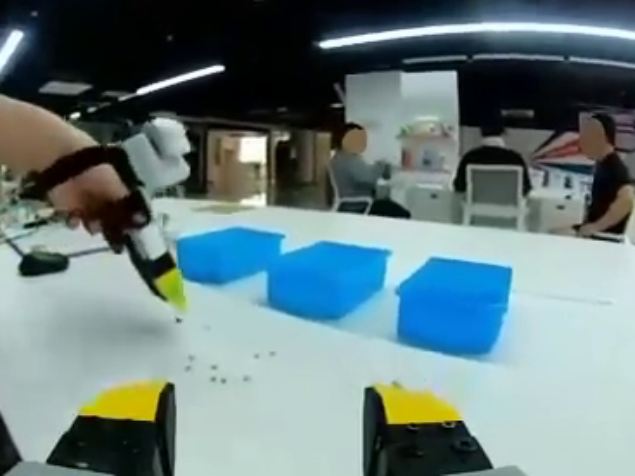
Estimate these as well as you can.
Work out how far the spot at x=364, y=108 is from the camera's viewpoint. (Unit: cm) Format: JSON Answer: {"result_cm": 442.3}
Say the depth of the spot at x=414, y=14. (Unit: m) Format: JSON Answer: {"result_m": 3.072}
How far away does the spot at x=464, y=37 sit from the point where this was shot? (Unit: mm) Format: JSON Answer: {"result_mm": 3685}
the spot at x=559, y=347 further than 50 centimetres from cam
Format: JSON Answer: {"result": false}
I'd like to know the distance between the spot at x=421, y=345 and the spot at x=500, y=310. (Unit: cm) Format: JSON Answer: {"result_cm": 9.1}
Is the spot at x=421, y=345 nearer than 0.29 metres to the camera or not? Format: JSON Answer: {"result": false}
